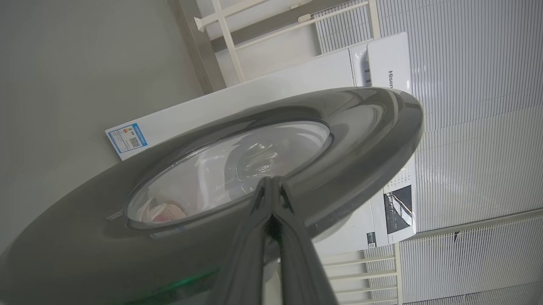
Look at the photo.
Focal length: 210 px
**Question:** depth from camera for pixel <88, 166>
Give it in cm. No need to be exact. Don't use digits.
**Answer:** fifty-five centimetres

**Question:** Who's closer to the camera, pixel <416, 268> or pixel <288, 51>?
**Answer:** pixel <288, 51>

**Question:** How far apart are pixel <88, 166> and pixel <284, 39> in real space, point to point? Give it in cm. No need to be exact. Don't use digits.
**Answer:** ninety-eight centimetres

**Question:** Pixel <463, 25> and pixel <484, 145>: which is further from the camera?
**Answer:** pixel <484, 145>

**Question:** depth from camera for pixel <284, 39>
Give it in cm. No need to be exact. Don't use digits.
**Answer:** one hundred seven centimetres

**Question:** Tell me if pixel <135, 139> is nearer to the camera than 77 centimetres. Yes or no?
**Answer:** yes

**Question:** Any idea how far pixel <463, 25> is from pixel <484, 145>? Give it in cm. No need to be exact. Don't use digits.
**Answer:** seventy-three centimetres

**Question:** dist pixel <288, 51> to pixel <135, 139>? Give it in cm. No need to be exact. Don't use digits.
**Answer:** eighty-five centimetres

